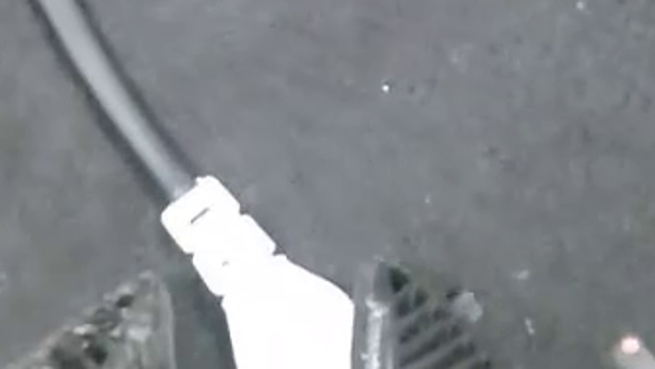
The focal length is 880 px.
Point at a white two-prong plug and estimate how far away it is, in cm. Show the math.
Pixel: (287, 356)
Opposite edges: (230, 336), (339, 287)
Size in pixels = sqrt((339 - 230)**2 + (336 - 287)**2) = 120 px
True size ~ 1.7 cm
Distance from the camera = focal length * true size / size in pixels = 880 * 1.7 / 120 = 12.5 cm
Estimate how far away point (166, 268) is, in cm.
12.4
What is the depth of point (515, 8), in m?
0.128
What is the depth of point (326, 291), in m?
0.126
